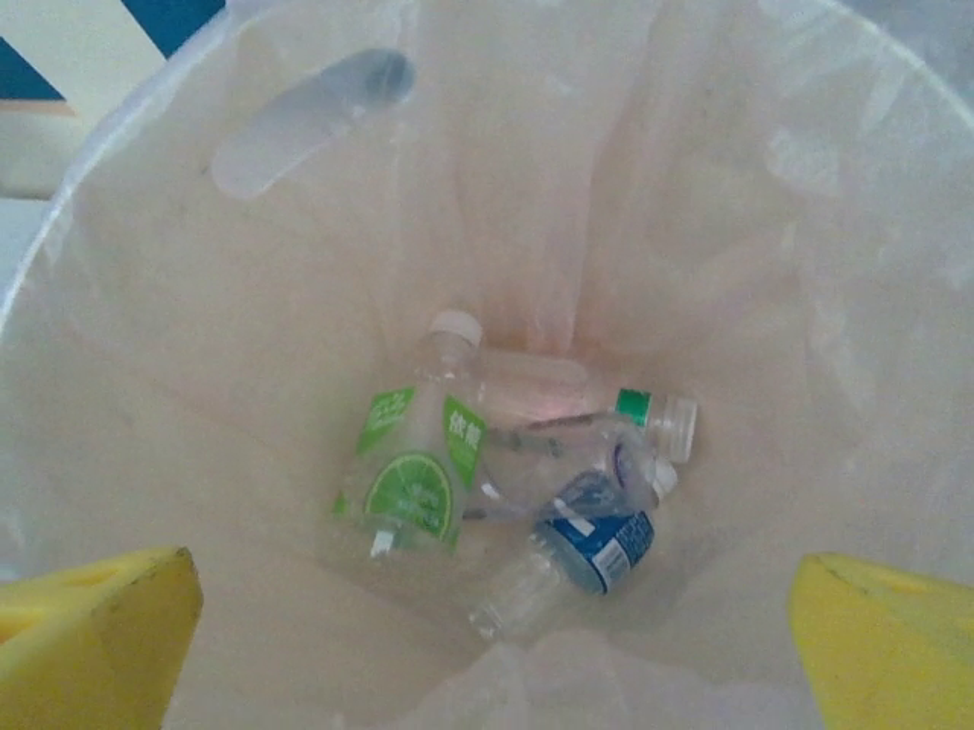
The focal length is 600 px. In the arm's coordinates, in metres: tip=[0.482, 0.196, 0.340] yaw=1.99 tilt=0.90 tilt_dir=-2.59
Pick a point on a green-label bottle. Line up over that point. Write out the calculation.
Green-label bottle: pixel (413, 472)
Where the gripper would land: (565, 617)
Gap right in the image ≈ -0.068 m
Gap up in the image ≈ 0.064 m
Image right, in the arm's axes = (cos(yaw), sin(yaw)) = (cos(1.99), sin(1.99)) = (-0.407, 0.913)
Image up, in the arm's axes = (-sin(yaw), cos(yaw)) = (-0.913, -0.407)
Move = gap right × image right + gap up × image up = -0.068 × (-0.407, 0.913) + 0.064 × (-0.913, -0.407) = (-0.031, -0.088) m
Goal = tip + move = (0.482, 0.196) + (-0.031, -0.088) = (0.451, 0.108) m
Distance to move = √((-0.031)² + (-0.088)²) = 0.093 m
Lined up before moving (within 0.02 m)? 0.093 ≥ 0.02, so no
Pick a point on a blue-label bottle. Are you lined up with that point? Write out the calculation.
Blue-label bottle: pixel (594, 549)
Where the gripper would land: (565, 617)
Gap right in the image ≈ 0.019 m
Gap up in the image ≈ 0.034 m
Image right, in the arm's axes = (cos(yaw), sin(yaw)) = (cos(1.99), sin(1.99)) = (-0.407, 0.913)
Image up, in the arm's axes = (-sin(yaw), cos(yaw)) = (-0.913, -0.407)
Move = gap right × image right + gap up × image up = 0.019 × (-0.407, 0.913) + 0.034 × (-0.913, -0.407) = (-0.039, 0.004) m
Goal = tip + move = (0.482, 0.196) + (-0.039, 0.004) = (0.443, 0.200) m
Distance to move = √((-0.039)² + 0.004²) = 0.039 m
Lined up (within 0.02 m)? 0.039 ≥ 0.02, so no
